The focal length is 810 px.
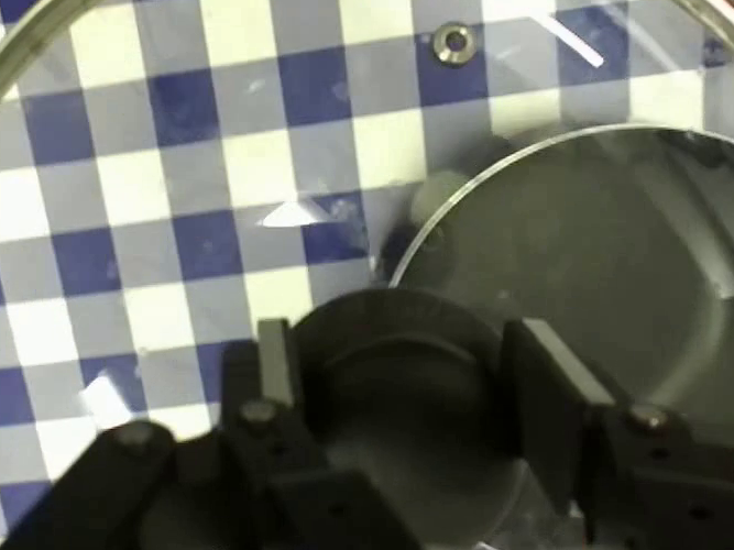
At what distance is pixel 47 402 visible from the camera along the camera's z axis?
0.536 m

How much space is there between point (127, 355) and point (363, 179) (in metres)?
0.197

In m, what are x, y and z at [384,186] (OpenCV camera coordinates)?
(0.010, -0.055, 0.508)

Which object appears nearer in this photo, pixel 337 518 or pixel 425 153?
pixel 337 518

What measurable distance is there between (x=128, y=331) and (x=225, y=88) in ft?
0.567

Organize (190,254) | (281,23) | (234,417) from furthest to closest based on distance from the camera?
(190,254) → (281,23) → (234,417)

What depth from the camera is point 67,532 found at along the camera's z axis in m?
0.093

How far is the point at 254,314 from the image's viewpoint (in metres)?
0.526

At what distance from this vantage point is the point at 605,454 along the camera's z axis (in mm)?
126

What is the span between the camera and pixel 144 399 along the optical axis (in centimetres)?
53.9

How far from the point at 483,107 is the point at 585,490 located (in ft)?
1.270

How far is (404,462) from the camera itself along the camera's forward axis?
0.157 m

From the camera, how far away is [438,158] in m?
0.505

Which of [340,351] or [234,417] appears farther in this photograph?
[340,351]

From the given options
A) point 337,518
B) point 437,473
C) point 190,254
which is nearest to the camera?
point 337,518

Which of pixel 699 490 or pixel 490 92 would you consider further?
pixel 490 92

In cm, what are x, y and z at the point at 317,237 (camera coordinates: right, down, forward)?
(-3.2, -2.4, 51.4)

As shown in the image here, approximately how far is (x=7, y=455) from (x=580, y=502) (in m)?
0.507

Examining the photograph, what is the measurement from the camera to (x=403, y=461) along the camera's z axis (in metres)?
0.157

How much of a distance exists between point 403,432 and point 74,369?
0.427 m

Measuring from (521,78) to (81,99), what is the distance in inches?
10.45

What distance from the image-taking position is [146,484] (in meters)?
0.104

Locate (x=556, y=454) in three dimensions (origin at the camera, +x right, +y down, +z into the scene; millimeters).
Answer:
(33, 32, 149)
